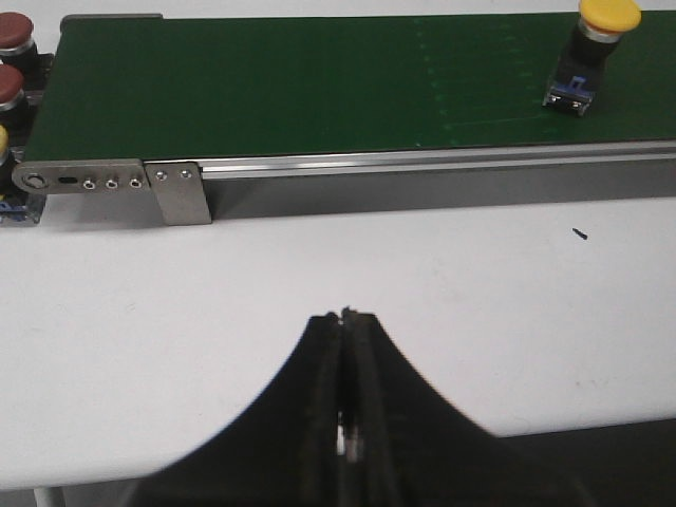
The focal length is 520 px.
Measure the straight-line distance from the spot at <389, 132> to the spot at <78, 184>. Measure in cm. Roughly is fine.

21 centimeters.

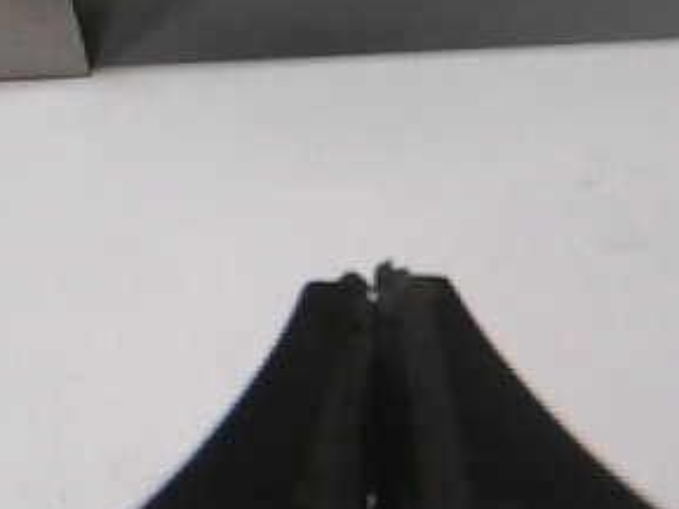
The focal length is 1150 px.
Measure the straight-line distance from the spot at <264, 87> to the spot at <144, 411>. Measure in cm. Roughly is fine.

12 centimeters.

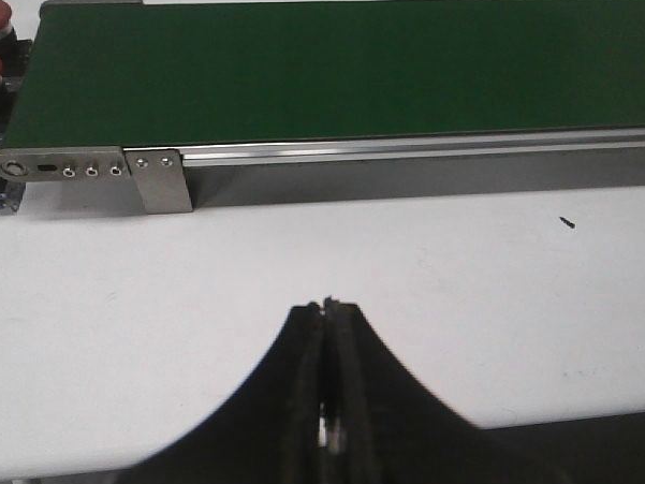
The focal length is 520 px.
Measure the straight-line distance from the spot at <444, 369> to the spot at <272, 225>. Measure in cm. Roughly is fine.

16 centimeters.

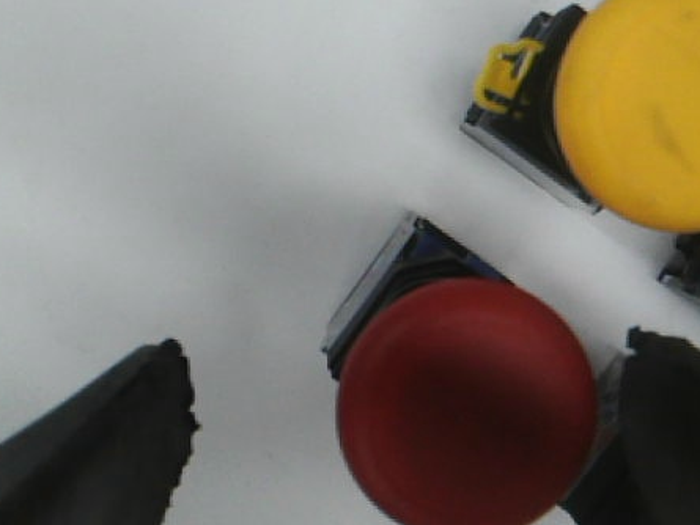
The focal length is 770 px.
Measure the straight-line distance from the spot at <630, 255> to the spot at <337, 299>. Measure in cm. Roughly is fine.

7 centimeters.

